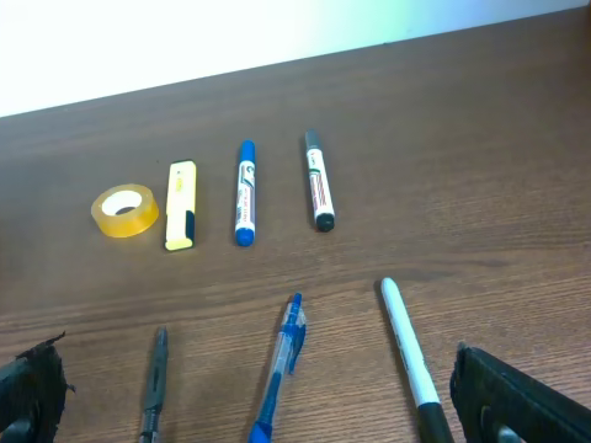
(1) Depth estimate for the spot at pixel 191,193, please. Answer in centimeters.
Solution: The depth is 35.8 cm.
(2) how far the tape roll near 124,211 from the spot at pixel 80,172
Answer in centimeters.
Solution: ~11.7 cm
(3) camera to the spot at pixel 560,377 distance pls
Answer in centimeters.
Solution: Roughly 23.0 cm.
